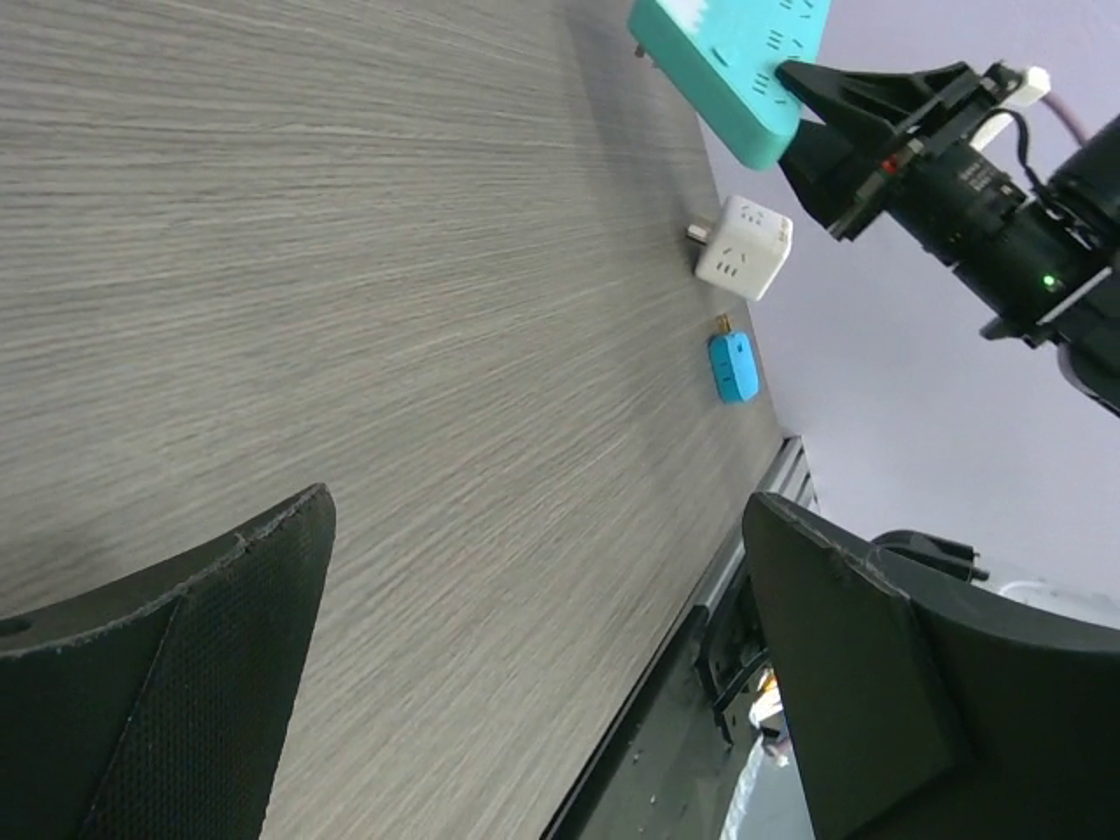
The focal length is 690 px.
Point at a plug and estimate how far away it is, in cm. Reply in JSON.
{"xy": [748, 244], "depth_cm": 52.4}
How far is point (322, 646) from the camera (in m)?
0.204
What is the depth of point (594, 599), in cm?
33.9
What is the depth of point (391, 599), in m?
0.230
